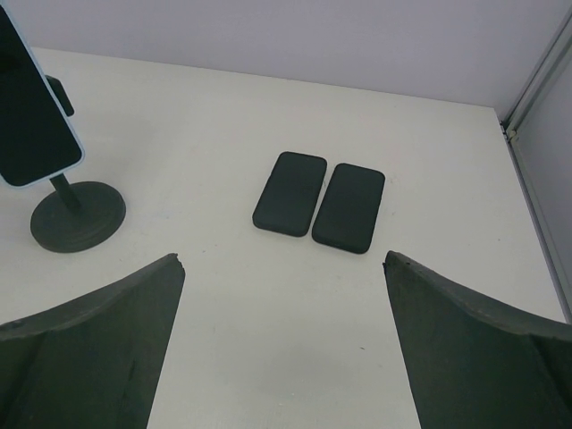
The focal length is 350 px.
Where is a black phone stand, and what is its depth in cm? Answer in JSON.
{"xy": [80, 214], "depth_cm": 43.6}
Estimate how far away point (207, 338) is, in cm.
35.8
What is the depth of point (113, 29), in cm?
70.5
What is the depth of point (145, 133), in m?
0.576
